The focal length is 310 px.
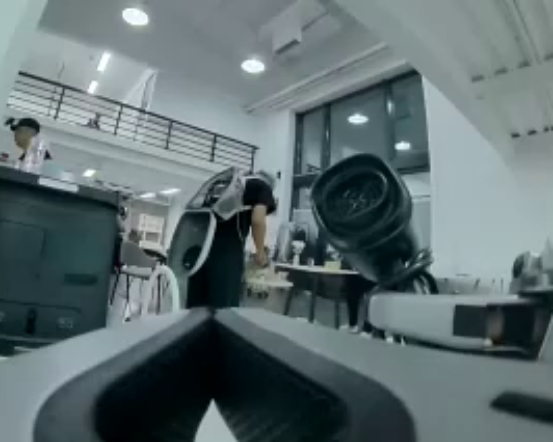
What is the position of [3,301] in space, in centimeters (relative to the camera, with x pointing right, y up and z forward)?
(-79.5, -28.6, 72.8)

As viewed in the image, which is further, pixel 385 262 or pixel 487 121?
pixel 487 121

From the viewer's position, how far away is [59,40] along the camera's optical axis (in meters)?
4.487

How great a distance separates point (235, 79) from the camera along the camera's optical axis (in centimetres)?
690.7

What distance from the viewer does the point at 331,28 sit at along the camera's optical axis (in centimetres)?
530.1

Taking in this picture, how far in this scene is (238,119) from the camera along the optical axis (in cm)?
759.0

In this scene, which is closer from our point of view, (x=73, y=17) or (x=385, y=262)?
(x=385, y=262)

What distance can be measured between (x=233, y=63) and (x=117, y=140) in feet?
10.005

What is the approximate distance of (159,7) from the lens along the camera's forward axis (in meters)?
4.480

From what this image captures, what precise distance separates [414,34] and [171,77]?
6.006 m

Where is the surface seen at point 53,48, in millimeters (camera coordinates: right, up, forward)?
(-4325, 3308, 4508)

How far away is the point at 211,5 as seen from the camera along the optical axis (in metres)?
4.570

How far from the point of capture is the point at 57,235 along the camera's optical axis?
85.2 centimetres

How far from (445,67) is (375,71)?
152.60 inches

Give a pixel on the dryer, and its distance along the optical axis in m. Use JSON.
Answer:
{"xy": [364, 218], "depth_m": 0.214}

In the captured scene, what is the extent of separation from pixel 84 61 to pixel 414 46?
19.911ft

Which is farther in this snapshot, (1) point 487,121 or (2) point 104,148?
(2) point 104,148

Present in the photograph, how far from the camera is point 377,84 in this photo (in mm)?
6137
